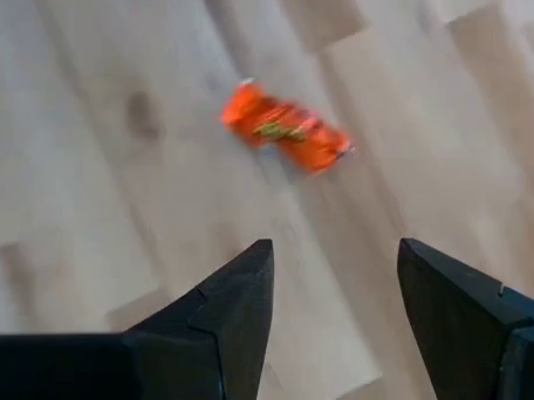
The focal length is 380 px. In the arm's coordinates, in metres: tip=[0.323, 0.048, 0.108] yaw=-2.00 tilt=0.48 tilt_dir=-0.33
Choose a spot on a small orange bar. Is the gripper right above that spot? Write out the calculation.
Small orange bar: pixel (266, 119)
Where the gripper would land: (334, 243)
Gap right in the image ≈ -0.039 m
Gap up in the image ≈ 0.070 m
Image right, in the arm's axes = (cos(yaw), sin(yaw)) = (cos(-2.00), sin(-2.00)) = (-0.416, -0.909)
Image up, in the arm's axes = (-sin(yaw), cos(yaw)) = (0.909, -0.416)
Move = gap right × image right + gap up × image up = -0.039 × (-0.416, -0.909) + 0.070 × (0.909, -0.416) = (0.080, 0.006) m
Target = tip + move = (0.323, 0.048) + (0.080, 0.006) = (0.403, 0.054) m
Length of the move = √(0.080² + 0.006²) = 0.080 m
Lined up (within 0.02 m)? 0.080 ≥ 0.02, so no
